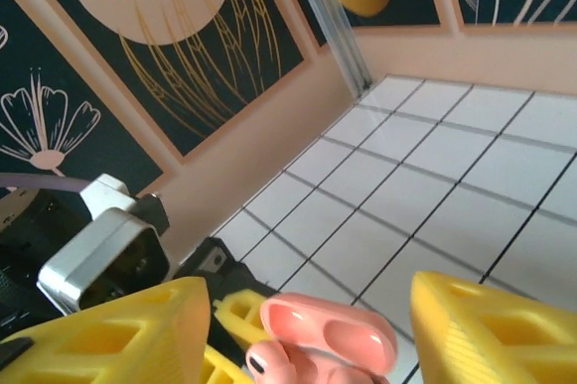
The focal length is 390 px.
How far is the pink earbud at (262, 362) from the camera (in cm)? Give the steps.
Real span ≈ 1.7 cm
Edge pixels: (246, 362), (290, 362)
Span in pixels = 290 - 246 = 44 px
Depth = focal length · real span / span in pixels = 390 · 1.7 / 44 = 15.1 cm
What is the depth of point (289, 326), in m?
0.162
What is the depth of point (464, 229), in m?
0.458
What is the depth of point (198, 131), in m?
0.706
